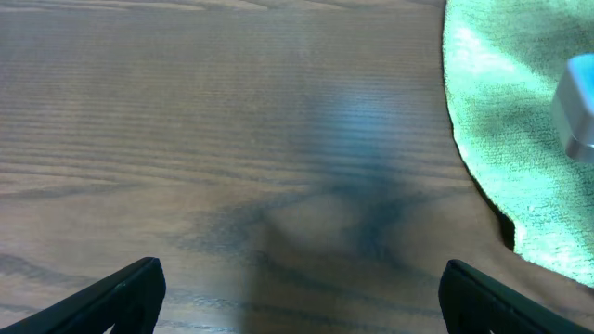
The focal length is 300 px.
Operator: How far from the tips of my gripper is the green cloth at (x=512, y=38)?
Robot: About 11.3 inches straight-line.
